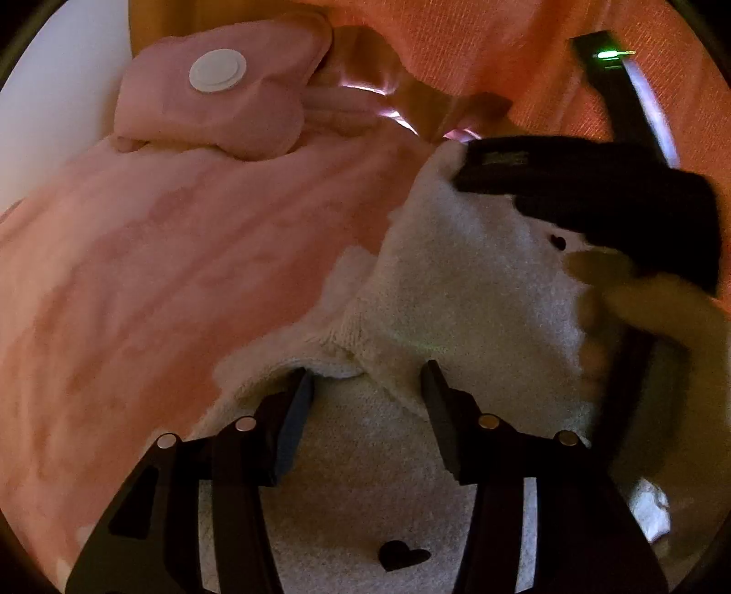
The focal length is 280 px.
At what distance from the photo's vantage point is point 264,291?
0.460 feet

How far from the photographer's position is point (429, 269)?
0.453 feet

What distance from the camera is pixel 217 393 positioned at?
4.36 inches

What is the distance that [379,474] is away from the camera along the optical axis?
0.315 ft

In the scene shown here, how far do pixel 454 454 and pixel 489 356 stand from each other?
2.68 inches

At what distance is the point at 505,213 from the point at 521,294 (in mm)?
66

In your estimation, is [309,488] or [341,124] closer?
[309,488]

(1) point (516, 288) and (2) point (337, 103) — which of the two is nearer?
(1) point (516, 288)

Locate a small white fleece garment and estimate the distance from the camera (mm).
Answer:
(457, 283), 140 mm

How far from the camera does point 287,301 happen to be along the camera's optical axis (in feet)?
0.462

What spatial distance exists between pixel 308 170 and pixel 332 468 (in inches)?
7.71

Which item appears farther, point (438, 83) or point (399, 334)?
point (438, 83)

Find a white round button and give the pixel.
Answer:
[217,71]

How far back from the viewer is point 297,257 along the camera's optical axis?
0.511 feet

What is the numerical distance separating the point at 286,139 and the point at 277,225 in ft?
0.306

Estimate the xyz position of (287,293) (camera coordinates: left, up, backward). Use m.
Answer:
(0.042, 0.003, -0.143)

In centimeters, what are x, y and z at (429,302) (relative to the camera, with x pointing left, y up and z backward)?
(-3.0, -0.2, -13.0)

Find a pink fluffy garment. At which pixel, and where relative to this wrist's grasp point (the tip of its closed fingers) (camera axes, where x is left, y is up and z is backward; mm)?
(160, 255), offset (123, 61, -3)

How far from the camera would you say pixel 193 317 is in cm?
12.3

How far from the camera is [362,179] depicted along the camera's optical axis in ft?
0.669
